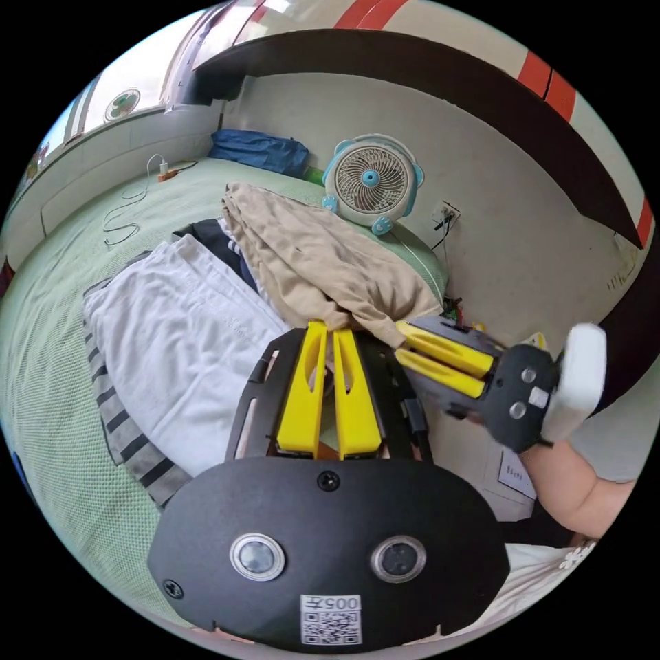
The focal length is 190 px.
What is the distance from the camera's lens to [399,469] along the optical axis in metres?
0.05

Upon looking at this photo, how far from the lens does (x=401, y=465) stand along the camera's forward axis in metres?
0.05

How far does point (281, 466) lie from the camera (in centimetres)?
4.9

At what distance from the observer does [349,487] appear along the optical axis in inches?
1.77

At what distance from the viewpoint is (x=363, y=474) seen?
0.157 feet

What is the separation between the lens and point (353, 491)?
0.04m

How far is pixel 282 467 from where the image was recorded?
49 millimetres
